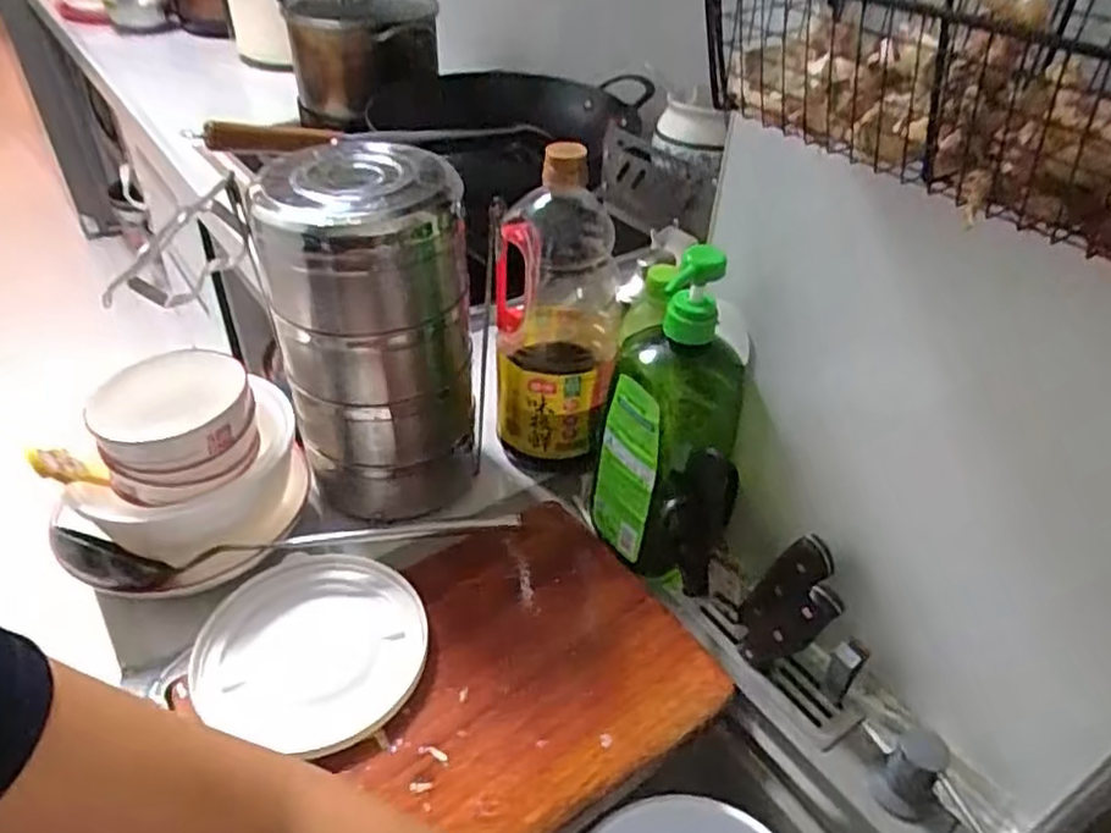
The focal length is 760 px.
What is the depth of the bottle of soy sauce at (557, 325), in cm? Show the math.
Endpoints: (557, 141), (561, 466)
Actual span: about 28.5 cm
Span in pixels = sqrt((561 - 557)^2 + (466 - 141)^2) = 325 px
Distance from the camera = focal length * actual span / span in pixels = 760 * 28.5 / 325 = 66.6 cm
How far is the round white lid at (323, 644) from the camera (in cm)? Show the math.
Endpoints: (188, 659), (427, 659)
Actual span: about 17.8 cm
Span in pixels = 427 - 188 = 239 px
Distance from the camera = focal length * actual span / span in pixels = 760 * 17.8 / 239 = 56.6 cm
